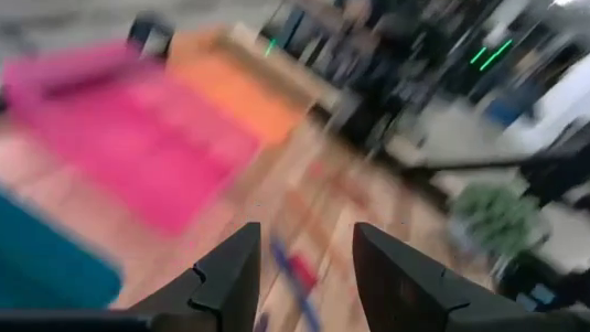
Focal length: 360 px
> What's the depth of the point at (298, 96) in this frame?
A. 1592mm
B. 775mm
B
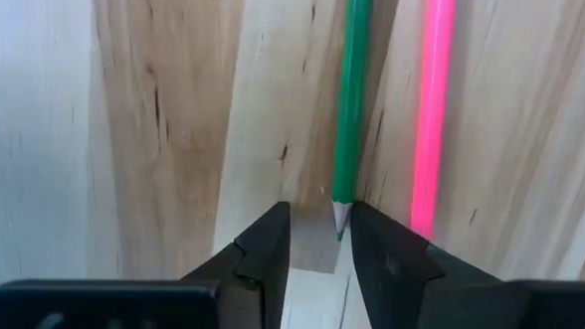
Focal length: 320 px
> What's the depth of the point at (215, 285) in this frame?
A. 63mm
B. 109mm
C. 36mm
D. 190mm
C
